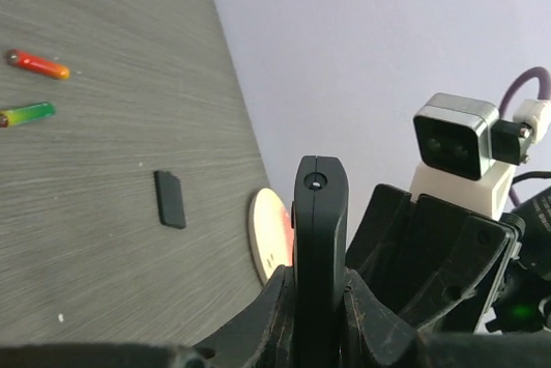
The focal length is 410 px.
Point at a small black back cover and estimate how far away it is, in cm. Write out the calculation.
Pixel: (168, 185)
Edges: (165, 171), (173, 227)
Span in pixels = √((173 − 165)² + (227 − 171)²) = 57 px
Real span ≈ 6.0 cm
Depth = focal length × real span ÷ span in pixels = 410 × 6.0 ÷ 57 = 43.2 cm
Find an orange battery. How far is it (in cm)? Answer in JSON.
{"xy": [19, 58], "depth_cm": 27.4}
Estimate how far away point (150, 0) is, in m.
0.492
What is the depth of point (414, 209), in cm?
24.3
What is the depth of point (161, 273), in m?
0.374
